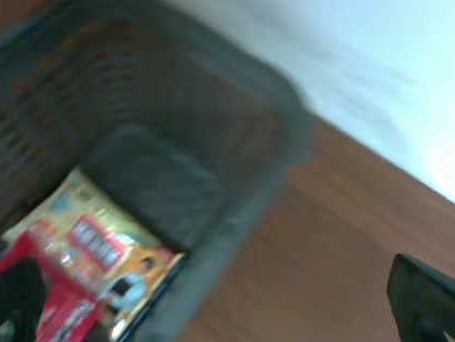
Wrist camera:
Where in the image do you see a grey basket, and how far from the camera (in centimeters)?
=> x=198, y=43, 37.2cm
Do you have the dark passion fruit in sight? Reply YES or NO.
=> NO.
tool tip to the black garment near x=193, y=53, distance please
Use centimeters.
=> I don't see any black garment in this image.
